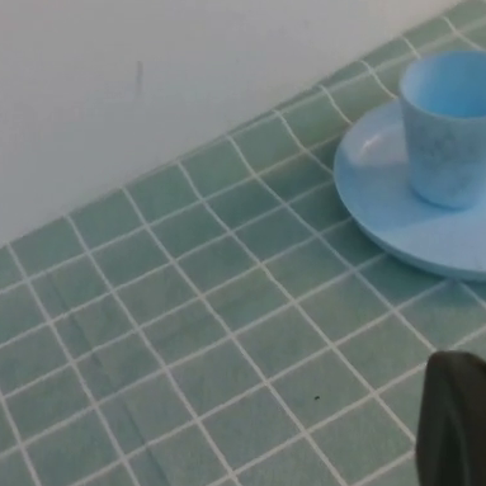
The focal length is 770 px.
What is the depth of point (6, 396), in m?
0.489
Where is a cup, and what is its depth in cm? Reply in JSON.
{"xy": [462, 98], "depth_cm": 51.7}
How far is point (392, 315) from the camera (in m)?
0.479
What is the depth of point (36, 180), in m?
0.542
